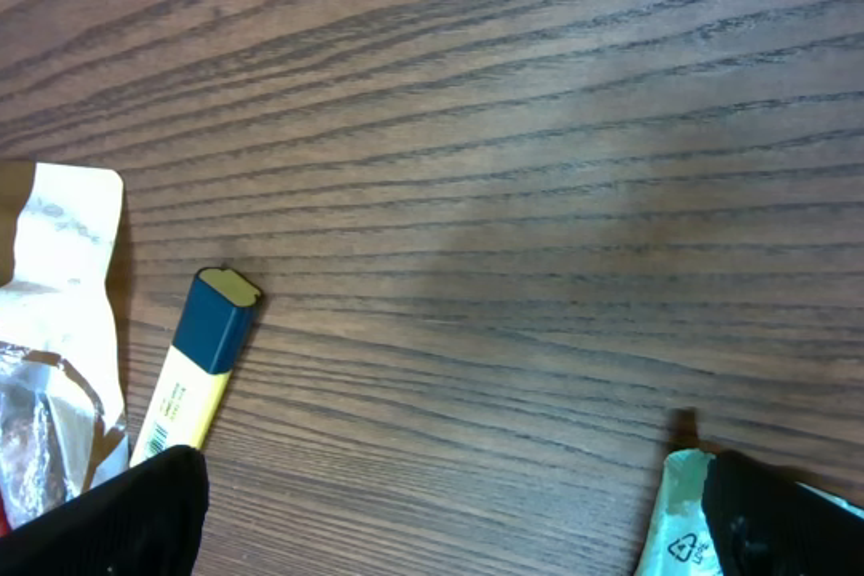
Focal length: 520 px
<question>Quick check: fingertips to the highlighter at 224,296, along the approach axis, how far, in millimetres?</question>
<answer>91 mm</answer>
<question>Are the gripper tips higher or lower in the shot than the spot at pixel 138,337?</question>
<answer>lower</answer>
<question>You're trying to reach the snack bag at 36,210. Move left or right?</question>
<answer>left</answer>
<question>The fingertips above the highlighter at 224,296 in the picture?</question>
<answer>no</answer>
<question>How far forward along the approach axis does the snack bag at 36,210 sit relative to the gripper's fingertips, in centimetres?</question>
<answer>12.7 cm</answer>
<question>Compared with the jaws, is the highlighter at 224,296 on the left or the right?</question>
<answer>left</answer>
